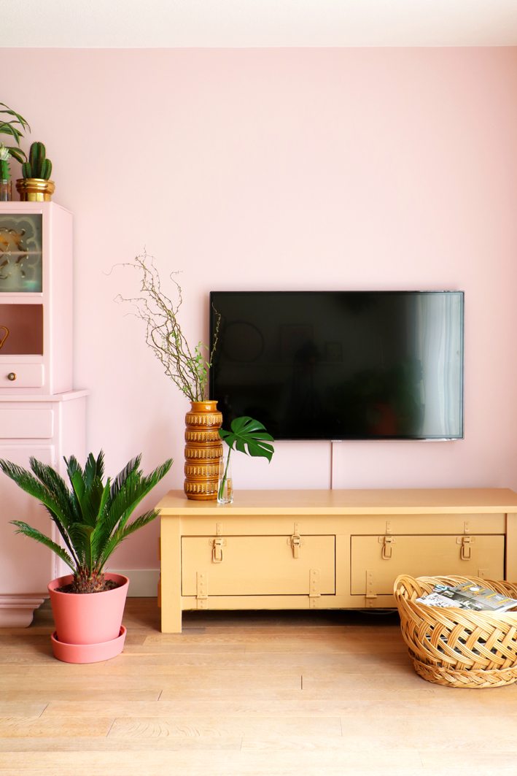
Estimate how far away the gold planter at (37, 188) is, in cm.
314.6
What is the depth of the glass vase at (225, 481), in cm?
308.2
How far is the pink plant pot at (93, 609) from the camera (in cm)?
271.1
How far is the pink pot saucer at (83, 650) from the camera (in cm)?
269.3
